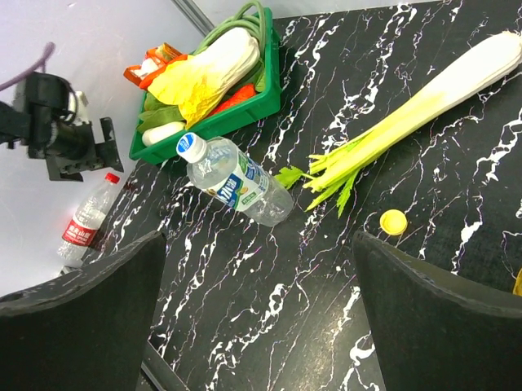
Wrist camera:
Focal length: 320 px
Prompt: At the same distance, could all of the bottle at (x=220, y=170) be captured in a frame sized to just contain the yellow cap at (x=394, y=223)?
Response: no

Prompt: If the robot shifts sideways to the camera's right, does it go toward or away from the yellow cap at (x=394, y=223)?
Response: toward

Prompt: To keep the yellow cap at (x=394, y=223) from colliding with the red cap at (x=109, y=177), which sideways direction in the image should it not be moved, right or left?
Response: left

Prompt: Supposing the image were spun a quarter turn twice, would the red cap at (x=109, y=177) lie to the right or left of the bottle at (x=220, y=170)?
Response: right

